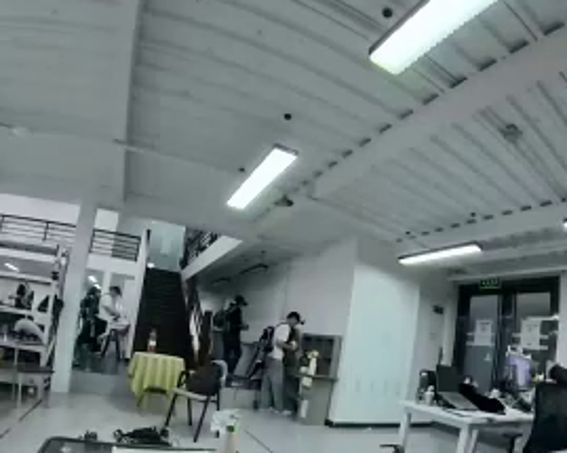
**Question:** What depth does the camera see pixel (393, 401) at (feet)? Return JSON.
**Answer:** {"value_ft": 14.3}

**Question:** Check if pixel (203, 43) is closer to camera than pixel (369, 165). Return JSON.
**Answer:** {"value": true}

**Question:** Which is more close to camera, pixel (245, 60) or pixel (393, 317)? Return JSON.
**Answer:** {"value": "pixel (245, 60)"}

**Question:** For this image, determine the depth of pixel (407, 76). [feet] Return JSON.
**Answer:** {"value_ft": 7.3}

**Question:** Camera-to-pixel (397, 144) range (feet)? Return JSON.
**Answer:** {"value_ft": 8.7}

